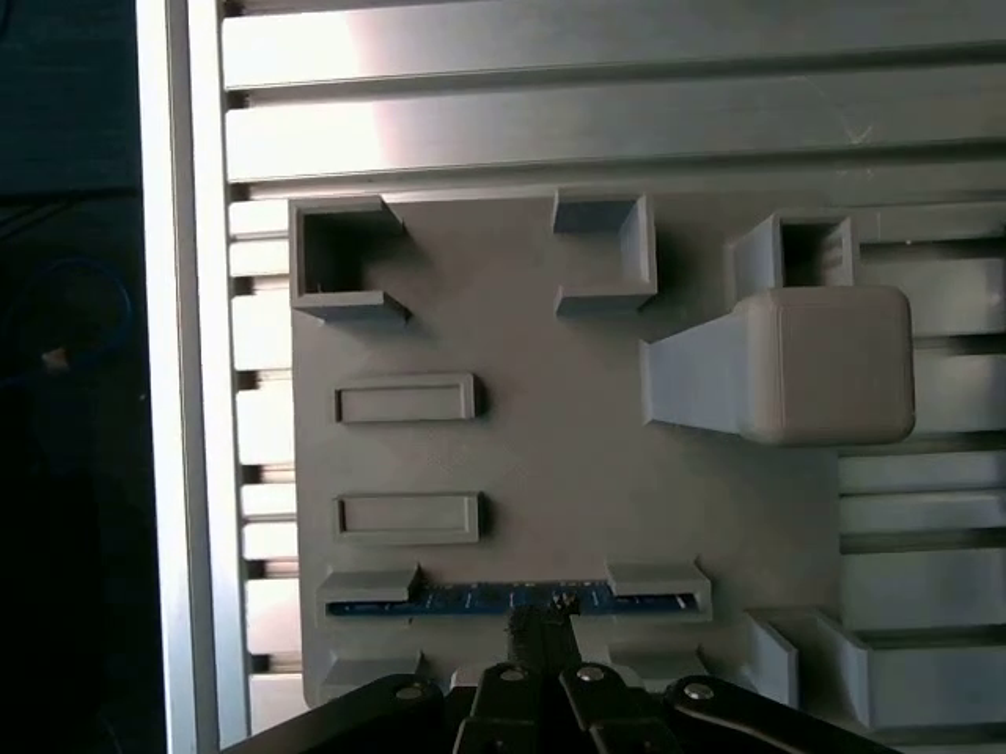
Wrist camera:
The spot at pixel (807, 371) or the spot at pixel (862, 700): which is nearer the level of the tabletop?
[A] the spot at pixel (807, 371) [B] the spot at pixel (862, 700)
B
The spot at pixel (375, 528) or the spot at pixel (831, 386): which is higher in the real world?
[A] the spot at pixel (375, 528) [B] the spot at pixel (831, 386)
B
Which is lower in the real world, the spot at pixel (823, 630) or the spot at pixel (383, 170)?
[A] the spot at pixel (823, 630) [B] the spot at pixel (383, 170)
B
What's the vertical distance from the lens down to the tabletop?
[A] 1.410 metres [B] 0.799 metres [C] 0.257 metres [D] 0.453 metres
C
